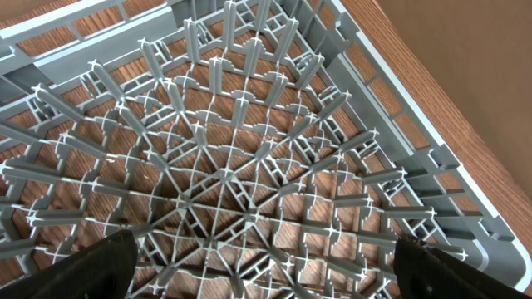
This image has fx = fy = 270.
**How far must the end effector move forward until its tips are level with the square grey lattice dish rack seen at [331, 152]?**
0.266 metres

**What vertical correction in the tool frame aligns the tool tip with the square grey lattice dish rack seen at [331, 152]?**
down: 0.096 metres

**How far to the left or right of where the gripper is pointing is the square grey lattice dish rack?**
right: 0.090 metres

